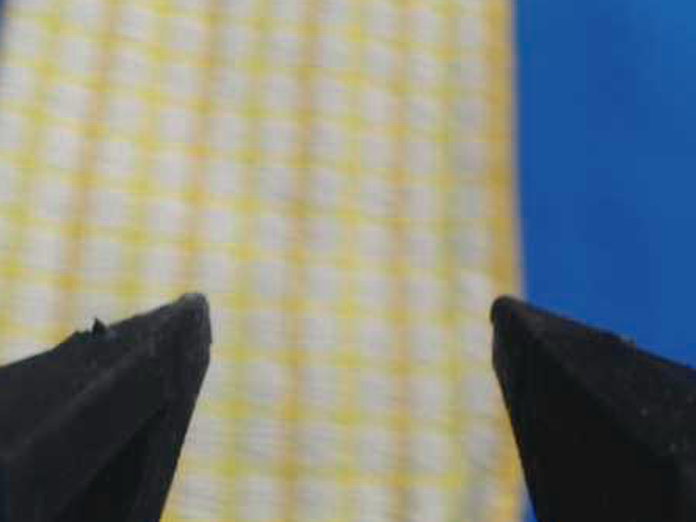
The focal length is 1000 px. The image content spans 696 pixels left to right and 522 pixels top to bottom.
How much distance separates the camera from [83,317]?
0.751 ft

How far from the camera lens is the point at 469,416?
0.24 m

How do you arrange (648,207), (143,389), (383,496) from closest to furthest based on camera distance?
1. (143,389)
2. (383,496)
3. (648,207)

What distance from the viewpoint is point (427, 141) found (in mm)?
269

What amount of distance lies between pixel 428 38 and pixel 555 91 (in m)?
0.04

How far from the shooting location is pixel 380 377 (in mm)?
242

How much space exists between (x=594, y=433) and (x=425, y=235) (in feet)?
0.52

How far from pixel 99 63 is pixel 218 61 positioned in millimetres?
31

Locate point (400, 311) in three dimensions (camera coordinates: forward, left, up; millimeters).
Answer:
(250, -13, -13)

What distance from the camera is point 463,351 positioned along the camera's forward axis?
0.25 metres

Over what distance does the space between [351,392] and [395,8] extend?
11.2 centimetres

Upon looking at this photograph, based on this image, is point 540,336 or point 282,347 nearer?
point 540,336

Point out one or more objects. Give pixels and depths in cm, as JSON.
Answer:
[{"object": "towel", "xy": [250, 229], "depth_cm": 24.8}]

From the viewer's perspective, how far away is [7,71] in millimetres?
249

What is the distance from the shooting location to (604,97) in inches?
11.53

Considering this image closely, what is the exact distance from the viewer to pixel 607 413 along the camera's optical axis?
0.10 meters

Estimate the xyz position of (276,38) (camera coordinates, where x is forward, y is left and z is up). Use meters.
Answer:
(0.270, 0.019, 0.060)

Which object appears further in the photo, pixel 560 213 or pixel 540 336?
pixel 560 213
